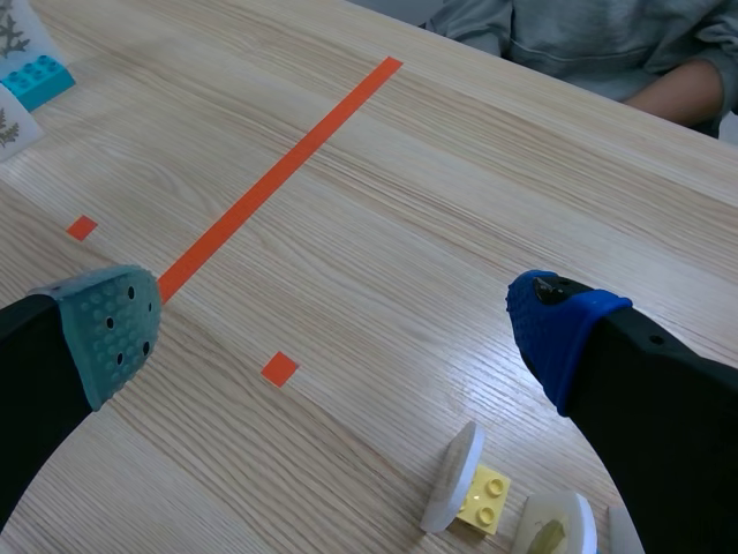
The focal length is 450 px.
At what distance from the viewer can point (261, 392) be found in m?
0.307

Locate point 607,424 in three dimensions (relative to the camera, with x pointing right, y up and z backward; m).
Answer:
(0.045, -0.029, -0.086)

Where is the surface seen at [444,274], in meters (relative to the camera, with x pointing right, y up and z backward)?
(0.053, 0.000, -0.350)

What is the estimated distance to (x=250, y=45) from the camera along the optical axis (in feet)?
1.611

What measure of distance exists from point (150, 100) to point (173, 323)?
25.5 cm

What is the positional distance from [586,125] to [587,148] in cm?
3.0

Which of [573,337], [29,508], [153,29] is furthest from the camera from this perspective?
[153,29]

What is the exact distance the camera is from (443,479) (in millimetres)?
253

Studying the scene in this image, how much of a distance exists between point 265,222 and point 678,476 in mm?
344

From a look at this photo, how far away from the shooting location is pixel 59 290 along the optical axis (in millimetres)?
88

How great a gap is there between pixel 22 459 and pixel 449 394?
10.09 inches

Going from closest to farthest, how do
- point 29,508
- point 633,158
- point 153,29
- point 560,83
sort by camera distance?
point 29,508 < point 633,158 < point 560,83 < point 153,29

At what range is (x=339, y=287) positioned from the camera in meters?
0.345

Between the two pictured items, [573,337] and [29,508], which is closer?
[573,337]

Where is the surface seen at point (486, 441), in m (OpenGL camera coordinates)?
(0.071, -0.108, -0.291)

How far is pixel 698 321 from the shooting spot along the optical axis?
0.328 m

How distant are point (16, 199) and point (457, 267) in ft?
1.267

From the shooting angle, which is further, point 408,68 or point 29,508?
point 408,68

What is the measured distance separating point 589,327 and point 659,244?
332 mm

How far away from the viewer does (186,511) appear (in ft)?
0.891

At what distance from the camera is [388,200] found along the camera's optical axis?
385 millimetres

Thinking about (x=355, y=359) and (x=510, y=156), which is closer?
(x=355, y=359)

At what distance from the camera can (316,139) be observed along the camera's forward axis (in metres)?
0.421
